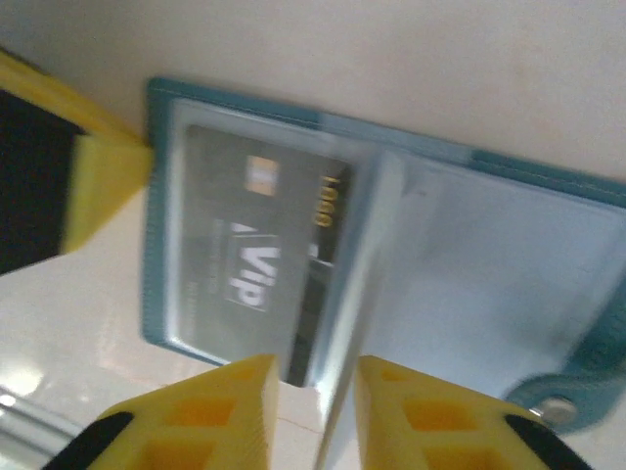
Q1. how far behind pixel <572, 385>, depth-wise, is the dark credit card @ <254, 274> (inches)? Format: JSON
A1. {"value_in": 1.5}

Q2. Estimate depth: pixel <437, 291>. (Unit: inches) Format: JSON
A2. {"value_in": 4.9}

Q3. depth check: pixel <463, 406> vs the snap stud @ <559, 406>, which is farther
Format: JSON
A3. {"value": "snap stud @ <559, 406>"}

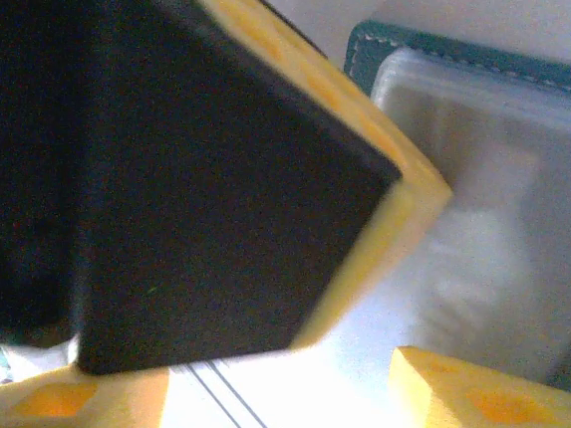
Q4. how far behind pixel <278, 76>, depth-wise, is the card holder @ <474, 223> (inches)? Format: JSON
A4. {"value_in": 1.7}

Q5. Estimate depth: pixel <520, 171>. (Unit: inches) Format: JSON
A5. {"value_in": 2.8}

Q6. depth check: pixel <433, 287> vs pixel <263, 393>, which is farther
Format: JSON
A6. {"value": "pixel <263, 393>"}

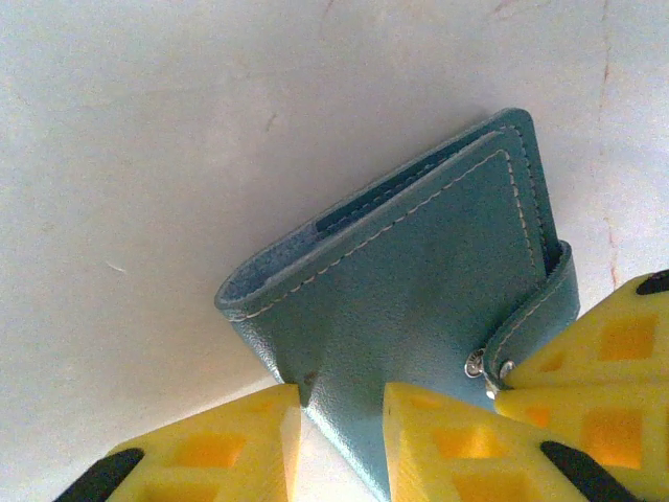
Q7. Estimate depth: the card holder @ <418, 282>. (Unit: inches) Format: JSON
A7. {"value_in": 3.6}

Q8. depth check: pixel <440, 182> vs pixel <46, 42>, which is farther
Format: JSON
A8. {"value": "pixel <440, 182>"}

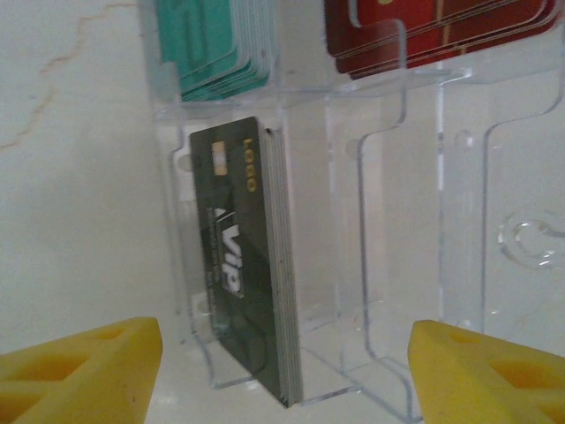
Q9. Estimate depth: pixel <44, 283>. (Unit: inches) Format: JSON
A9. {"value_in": 4.9}

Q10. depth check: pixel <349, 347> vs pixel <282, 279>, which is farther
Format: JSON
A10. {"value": "pixel <349, 347>"}

